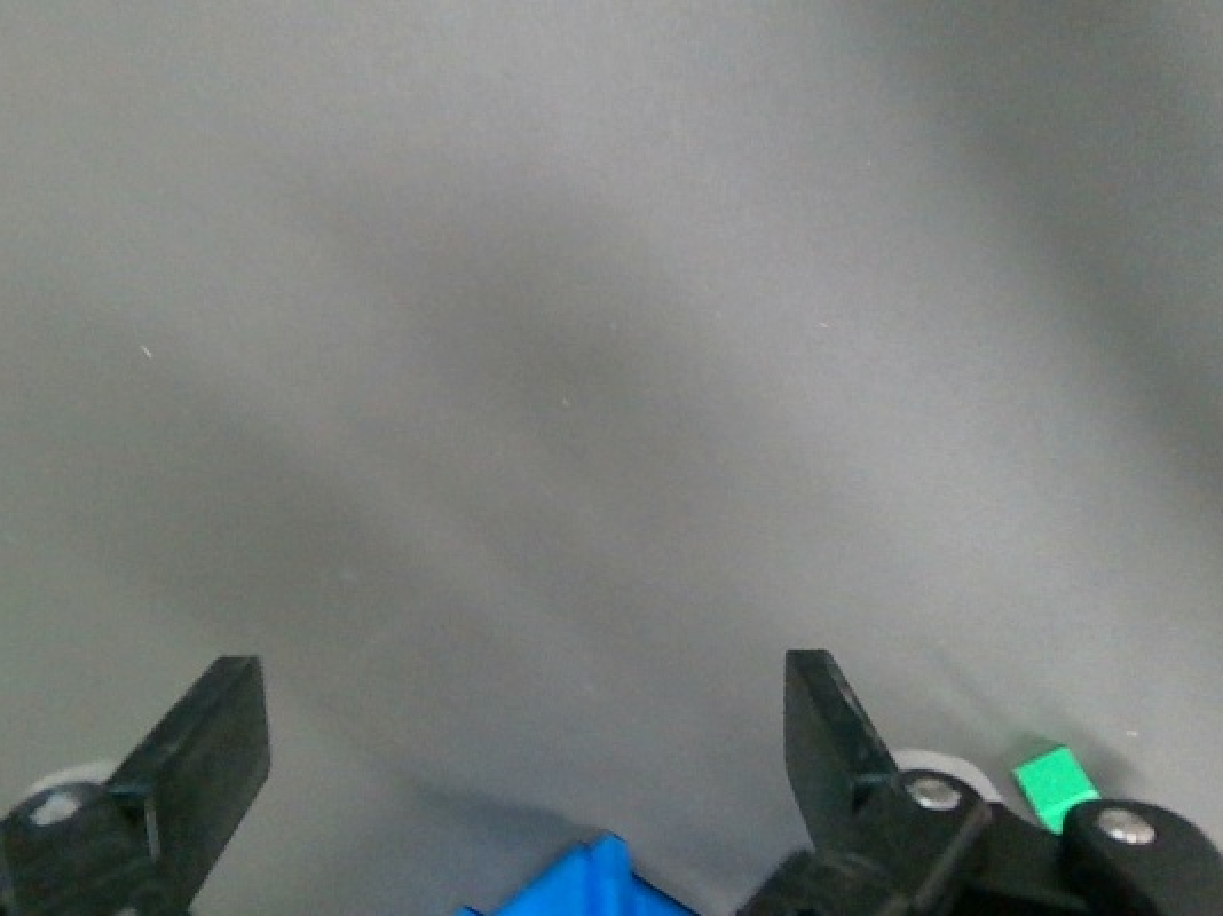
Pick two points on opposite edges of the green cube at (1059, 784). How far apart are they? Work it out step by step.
Real size ≈ 3.8 cm
Endpoints: (1031, 803), (1083, 769)
Apparent size = √((1083 - 1031)² + (803 - 769)²) = 62 px
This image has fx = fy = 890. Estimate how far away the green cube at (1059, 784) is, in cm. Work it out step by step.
Depth = focal length × real size / apparent size = 890 × 3.8 / 62 = 54.5 cm
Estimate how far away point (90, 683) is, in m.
0.524
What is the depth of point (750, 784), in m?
0.560
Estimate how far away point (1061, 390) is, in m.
0.459
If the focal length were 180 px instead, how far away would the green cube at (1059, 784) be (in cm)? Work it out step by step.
Depth = focal length × real size / apparent size = 180 × 3.8 / 62 = 11.0 cm
